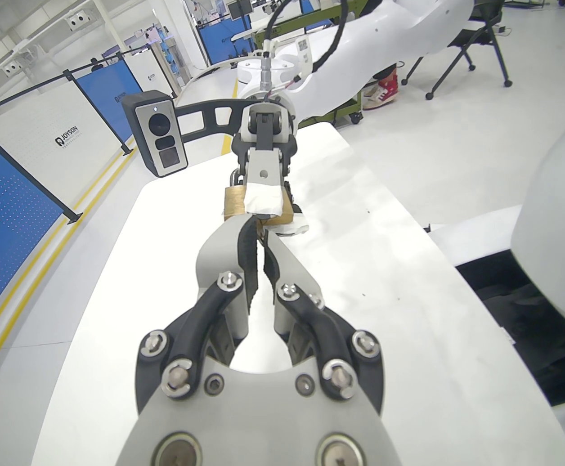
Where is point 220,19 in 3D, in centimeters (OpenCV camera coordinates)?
(-122.4, -431.9, 401.0)

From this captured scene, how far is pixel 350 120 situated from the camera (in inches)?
76.74

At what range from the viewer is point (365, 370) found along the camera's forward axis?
6.6 centimetres

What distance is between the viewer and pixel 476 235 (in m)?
0.556

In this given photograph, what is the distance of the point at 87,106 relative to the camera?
224.3 centimetres

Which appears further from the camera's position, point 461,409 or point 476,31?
point 476,31

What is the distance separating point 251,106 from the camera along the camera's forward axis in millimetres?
180

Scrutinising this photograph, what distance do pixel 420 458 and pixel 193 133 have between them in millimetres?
359

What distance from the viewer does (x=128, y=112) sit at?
153mm

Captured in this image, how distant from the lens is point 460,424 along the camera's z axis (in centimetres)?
17.5

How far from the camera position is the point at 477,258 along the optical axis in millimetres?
517

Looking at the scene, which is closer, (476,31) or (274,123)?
(274,123)

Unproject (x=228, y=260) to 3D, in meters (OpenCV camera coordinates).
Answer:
(-0.022, 0.011, 0.087)

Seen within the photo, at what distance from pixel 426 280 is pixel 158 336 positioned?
0.297 m

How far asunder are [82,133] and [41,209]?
3.498 feet

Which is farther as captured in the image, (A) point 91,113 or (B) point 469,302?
(A) point 91,113

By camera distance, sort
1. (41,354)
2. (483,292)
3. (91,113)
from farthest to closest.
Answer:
1. (91,113)
2. (41,354)
3. (483,292)

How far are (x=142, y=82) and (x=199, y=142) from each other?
2238mm

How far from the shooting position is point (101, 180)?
2.299 meters

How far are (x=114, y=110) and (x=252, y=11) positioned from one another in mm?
2817

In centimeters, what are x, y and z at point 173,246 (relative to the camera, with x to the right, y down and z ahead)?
(-22.0, 2.7, 41.7)

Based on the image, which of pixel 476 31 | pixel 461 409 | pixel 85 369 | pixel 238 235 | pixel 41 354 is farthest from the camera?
pixel 476 31

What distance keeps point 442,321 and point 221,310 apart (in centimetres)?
26.1
